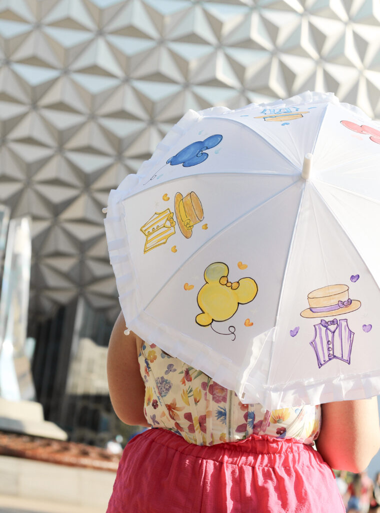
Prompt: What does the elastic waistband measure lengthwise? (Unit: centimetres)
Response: I make the elastic waistband about 34 cm.

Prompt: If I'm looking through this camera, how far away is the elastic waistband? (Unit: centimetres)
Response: The elastic waistband sits about 144 cm away.

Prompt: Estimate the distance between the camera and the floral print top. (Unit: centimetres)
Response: Around 143 cm.

